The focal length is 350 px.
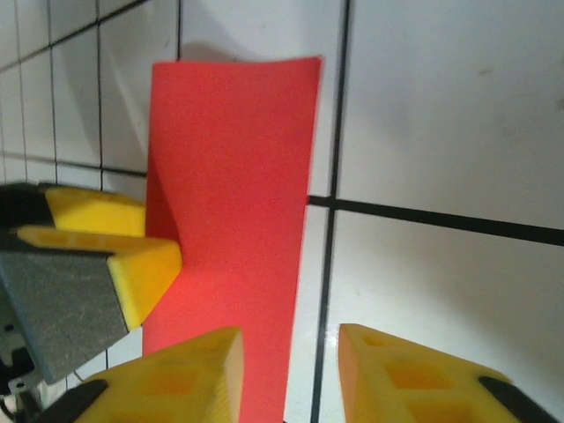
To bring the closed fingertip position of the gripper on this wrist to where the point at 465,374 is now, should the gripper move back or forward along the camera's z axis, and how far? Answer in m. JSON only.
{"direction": "back", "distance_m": 0.029}

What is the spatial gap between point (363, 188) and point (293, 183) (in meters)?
0.030

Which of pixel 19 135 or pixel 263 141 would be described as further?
pixel 19 135

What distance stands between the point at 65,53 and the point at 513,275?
0.338m

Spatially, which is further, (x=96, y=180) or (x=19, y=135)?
(x=19, y=135)

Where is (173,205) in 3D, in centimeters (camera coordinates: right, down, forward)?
(-5.4, -0.5, 17.2)

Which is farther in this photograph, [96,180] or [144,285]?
[96,180]

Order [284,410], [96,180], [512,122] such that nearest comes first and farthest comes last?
[512,122] < [284,410] < [96,180]

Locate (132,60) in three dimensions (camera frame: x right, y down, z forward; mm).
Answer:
(-91, -94, 211)

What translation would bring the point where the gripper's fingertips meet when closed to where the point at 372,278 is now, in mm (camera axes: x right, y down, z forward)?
(29, -13, 25)

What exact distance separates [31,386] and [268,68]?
15.8 cm

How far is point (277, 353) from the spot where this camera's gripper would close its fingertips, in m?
0.061

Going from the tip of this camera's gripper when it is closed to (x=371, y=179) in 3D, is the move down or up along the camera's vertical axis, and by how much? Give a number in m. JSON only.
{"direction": "up", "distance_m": 0.046}

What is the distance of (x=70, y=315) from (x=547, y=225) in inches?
6.10

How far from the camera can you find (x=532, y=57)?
0.277 feet

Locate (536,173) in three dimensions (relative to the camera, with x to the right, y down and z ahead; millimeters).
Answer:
(64, -10, 86)

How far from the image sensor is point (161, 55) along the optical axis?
0.190 m

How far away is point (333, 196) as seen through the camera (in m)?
0.126

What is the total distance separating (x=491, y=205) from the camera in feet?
0.305

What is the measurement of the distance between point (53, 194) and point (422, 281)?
17.9 centimetres

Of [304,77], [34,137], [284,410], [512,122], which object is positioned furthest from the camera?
[34,137]

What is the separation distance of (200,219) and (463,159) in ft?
0.375

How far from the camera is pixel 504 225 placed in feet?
0.300

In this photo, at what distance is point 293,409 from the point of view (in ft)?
0.482

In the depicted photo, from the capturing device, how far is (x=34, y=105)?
0.346 metres

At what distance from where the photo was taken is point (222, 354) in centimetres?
7.4

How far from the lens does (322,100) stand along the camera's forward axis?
0.125 m
